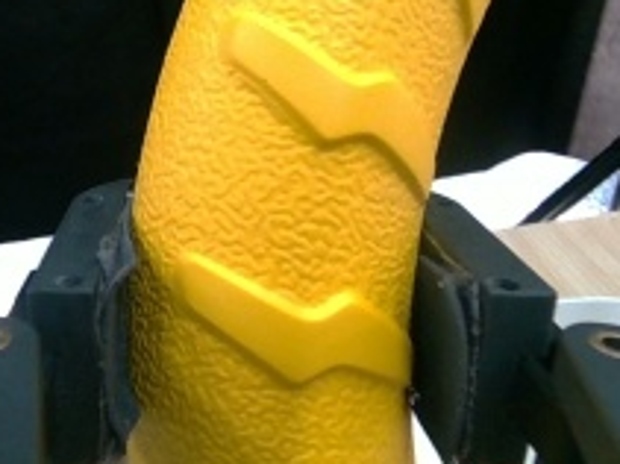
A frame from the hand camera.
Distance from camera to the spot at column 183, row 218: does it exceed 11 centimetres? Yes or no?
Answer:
No
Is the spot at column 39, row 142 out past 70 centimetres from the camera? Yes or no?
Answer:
Yes
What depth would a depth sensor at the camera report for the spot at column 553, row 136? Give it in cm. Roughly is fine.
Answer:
About 162 centimetres from the camera.
